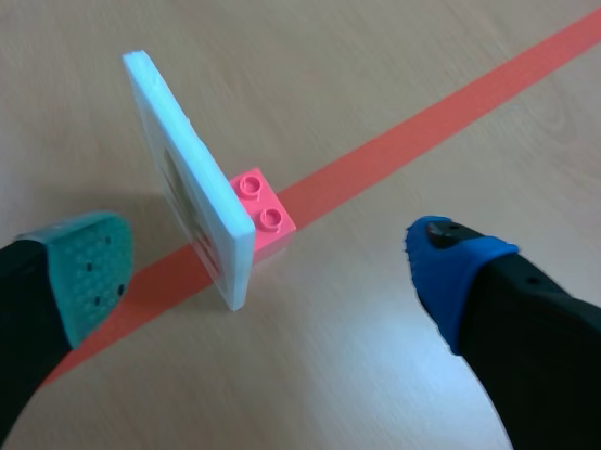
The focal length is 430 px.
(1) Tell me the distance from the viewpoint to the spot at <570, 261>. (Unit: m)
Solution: ~0.206 m
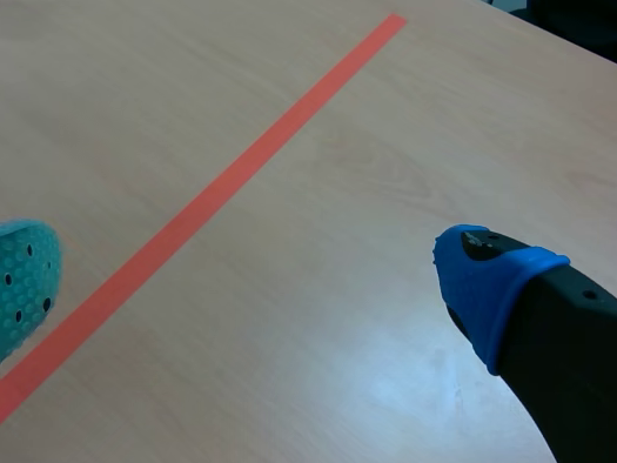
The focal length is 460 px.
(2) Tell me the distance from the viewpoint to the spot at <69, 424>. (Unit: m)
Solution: ~0.252 m
